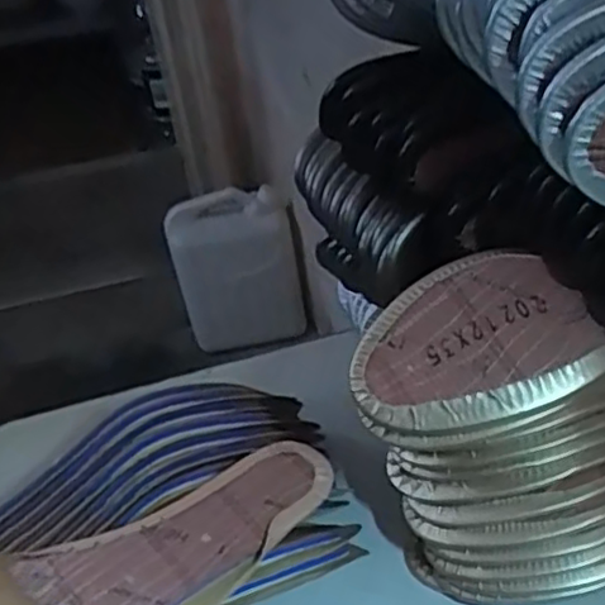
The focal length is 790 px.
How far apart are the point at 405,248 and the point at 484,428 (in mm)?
111

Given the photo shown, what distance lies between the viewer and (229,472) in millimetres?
443

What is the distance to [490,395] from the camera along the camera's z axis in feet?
1.04

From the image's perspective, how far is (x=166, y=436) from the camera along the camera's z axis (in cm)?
47.5

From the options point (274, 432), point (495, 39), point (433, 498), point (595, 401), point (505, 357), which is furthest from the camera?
point (274, 432)

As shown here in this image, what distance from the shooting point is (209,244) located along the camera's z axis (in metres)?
1.85

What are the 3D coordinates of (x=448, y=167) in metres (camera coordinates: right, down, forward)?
(0.067, -0.060, 0.363)

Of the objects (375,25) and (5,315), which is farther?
(5,315)

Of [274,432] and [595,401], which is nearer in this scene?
[595,401]

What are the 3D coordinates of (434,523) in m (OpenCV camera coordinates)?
(0.070, 0.118, 0.404)

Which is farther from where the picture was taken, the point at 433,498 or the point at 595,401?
the point at 433,498

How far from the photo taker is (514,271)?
338 millimetres

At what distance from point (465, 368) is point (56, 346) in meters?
1.78

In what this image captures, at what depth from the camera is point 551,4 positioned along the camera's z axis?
24.9cm

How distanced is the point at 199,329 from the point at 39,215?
47.3 cm

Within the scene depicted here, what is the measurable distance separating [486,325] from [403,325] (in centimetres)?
3.7

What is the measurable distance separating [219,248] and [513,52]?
1.59m

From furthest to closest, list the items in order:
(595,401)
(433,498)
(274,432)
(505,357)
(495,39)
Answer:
(274,432), (433,498), (595,401), (505,357), (495,39)

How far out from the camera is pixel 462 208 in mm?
362

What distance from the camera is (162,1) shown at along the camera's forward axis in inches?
73.56

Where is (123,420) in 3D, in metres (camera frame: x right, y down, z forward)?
(-0.107, 0.074, 0.497)

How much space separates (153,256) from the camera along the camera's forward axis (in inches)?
75.01

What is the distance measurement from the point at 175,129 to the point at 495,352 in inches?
72.98
